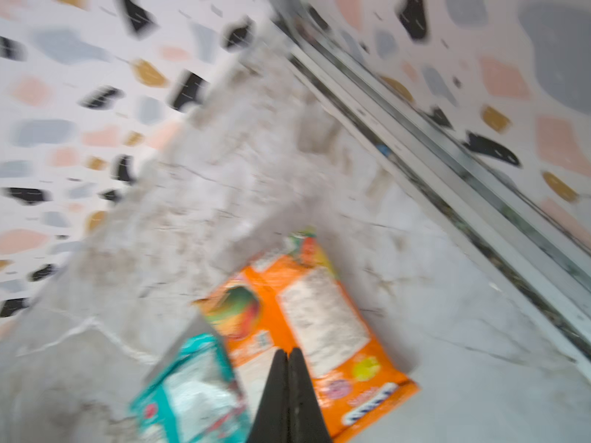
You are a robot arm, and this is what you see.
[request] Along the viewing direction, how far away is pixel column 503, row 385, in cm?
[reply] It's about 16.3 cm away.
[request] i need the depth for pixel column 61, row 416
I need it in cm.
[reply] That's 33.4 cm.
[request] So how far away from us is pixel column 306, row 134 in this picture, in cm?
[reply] 25.4 cm or so.
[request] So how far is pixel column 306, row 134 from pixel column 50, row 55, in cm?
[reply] 26.3 cm or so.
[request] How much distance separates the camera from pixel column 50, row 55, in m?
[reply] 0.235 m from the camera.
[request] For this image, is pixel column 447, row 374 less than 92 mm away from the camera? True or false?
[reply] false
